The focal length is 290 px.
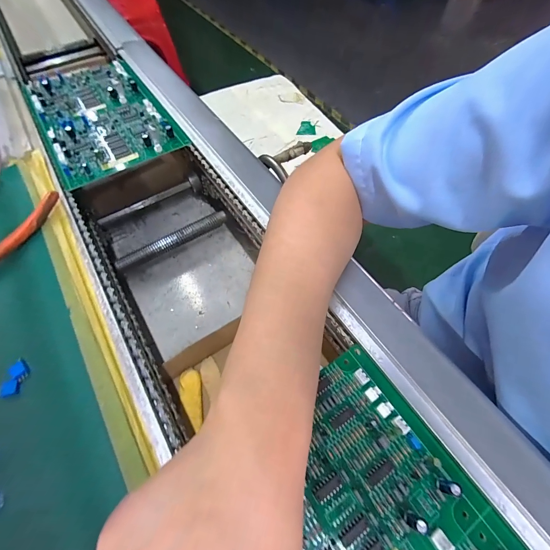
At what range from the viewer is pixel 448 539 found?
0.558 ft

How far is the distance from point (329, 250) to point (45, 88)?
19.39 inches

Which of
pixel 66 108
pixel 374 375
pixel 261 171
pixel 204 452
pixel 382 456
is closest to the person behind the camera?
pixel 204 452

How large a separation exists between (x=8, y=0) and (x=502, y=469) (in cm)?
186.6

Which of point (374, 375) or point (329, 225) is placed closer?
point (329, 225)

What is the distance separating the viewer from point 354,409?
8.12 inches

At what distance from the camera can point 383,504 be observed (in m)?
0.180

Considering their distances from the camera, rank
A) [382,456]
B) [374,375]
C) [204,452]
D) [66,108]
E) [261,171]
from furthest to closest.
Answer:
[66,108]
[261,171]
[374,375]
[382,456]
[204,452]

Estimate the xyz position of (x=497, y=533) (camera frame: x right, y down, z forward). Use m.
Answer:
(0.134, 0.155, 0.174)

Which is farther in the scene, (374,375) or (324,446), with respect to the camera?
(374,375)

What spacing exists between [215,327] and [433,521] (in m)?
0.251

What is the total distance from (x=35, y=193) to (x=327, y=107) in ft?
6.005

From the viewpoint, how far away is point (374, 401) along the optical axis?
0.208m

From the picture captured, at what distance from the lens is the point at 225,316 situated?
0.348m

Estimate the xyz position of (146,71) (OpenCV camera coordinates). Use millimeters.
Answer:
(-192, -303, 433)

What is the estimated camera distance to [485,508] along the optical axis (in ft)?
0.593

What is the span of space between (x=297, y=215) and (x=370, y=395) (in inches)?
5.46

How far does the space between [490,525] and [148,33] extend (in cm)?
209.2

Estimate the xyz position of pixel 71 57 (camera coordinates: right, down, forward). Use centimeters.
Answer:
(-44.2, -47.3, 63.0)

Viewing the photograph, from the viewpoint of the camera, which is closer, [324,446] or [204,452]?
[204,452]

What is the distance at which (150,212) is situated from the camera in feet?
1.442

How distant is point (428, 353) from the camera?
0.217m

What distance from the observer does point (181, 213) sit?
1.435ft
